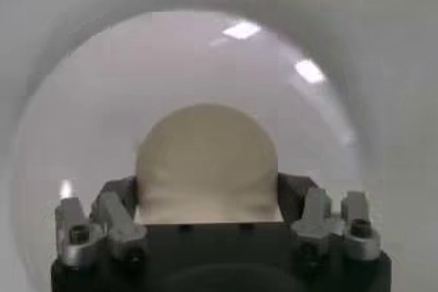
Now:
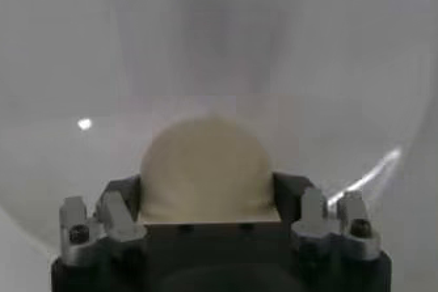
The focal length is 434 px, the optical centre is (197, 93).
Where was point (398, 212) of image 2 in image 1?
out of view
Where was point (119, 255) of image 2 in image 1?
on the gripper
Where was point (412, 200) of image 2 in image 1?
out of view
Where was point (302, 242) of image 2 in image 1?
on the gripper
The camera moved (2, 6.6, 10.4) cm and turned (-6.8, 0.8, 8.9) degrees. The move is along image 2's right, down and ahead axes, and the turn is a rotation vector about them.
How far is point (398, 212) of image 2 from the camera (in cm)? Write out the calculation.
In image 1: out of view, so can't triangulate
Depth by eye ≈ 21.5 cm
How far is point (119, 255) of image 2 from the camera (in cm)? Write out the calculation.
In image 1: it moves with the camera, so can't triangulate
Depth by eye ≈ 14.6 cm
